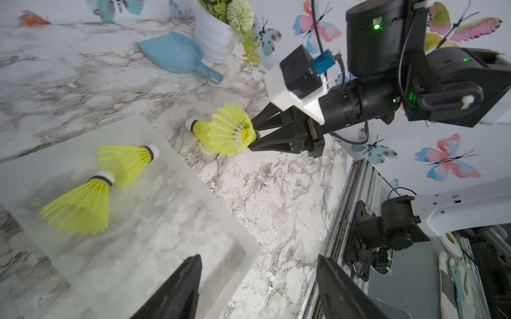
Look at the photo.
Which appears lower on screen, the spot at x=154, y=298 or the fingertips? the spot at x=154, y=298
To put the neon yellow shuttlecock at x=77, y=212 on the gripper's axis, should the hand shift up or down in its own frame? down
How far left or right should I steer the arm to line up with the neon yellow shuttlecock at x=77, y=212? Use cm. 22.3 left
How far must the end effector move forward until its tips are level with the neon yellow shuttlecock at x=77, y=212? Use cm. 10.9
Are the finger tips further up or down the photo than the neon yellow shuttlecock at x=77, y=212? down
